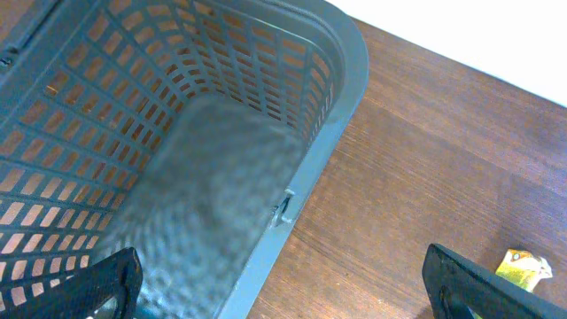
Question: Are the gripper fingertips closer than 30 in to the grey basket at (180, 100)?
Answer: yes

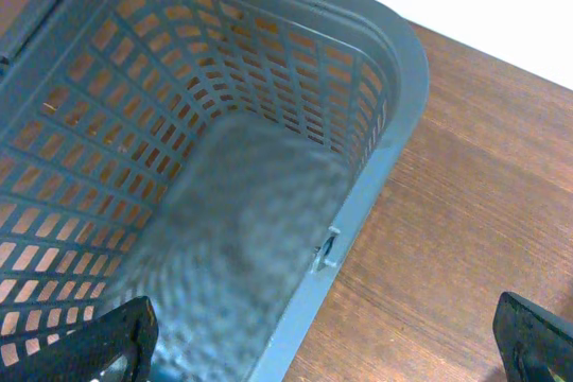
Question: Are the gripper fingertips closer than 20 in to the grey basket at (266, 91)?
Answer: yes

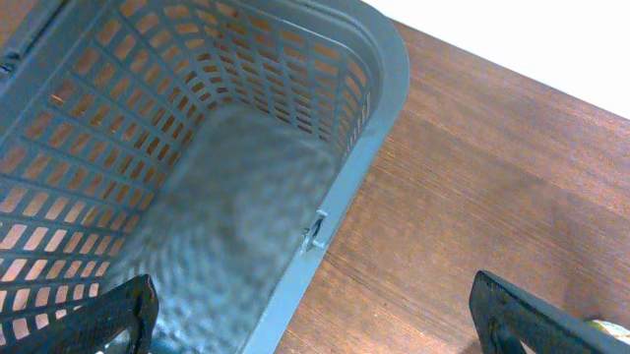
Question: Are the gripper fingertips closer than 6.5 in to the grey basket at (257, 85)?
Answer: no

